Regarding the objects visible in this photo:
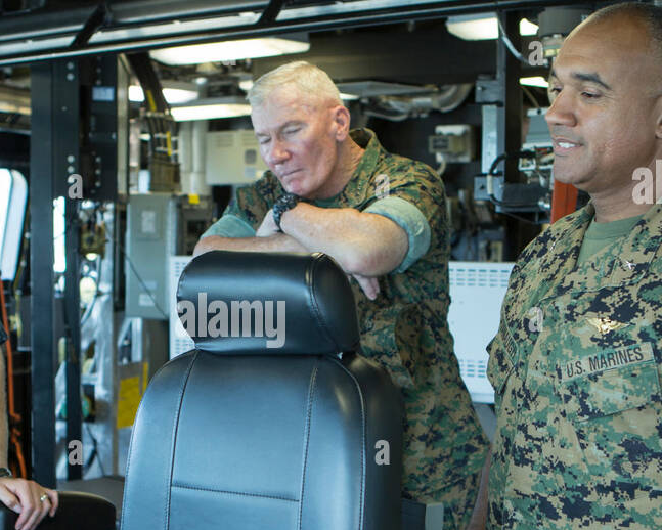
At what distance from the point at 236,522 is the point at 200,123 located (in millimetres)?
8620

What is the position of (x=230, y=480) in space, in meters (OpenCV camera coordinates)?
(-0.15, 0.32, 1.77)

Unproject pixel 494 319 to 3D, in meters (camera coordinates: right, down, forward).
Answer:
(0.64, 0.22, 4.84)

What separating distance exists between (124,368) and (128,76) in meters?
1.81

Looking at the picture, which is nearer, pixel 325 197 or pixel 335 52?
pixel 325 197

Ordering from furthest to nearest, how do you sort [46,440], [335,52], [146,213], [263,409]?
[335,52] > [146,213] > [46,440] > [263,409]

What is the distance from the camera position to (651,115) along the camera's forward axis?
180cm

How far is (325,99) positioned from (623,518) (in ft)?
3.56

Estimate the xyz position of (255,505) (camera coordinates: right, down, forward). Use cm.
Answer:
(-11, 35, 173)

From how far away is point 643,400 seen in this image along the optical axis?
5.51 feet

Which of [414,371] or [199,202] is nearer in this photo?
[414,371]

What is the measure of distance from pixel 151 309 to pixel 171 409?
4848mm

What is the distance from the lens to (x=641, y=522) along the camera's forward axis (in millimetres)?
1690

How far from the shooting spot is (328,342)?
174 centimetres

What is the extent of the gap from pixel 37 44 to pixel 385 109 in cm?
594

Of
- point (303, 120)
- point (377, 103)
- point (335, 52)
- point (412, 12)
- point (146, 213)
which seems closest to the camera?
point (303, 120)

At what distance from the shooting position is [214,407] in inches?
71.3

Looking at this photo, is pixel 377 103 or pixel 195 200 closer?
pixel 195 200

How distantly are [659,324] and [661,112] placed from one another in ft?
1.09

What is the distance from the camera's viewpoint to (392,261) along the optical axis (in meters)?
2.30

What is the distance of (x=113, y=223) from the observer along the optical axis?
6.34 m

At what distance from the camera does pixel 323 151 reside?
246cm

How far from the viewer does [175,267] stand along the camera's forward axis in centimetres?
558
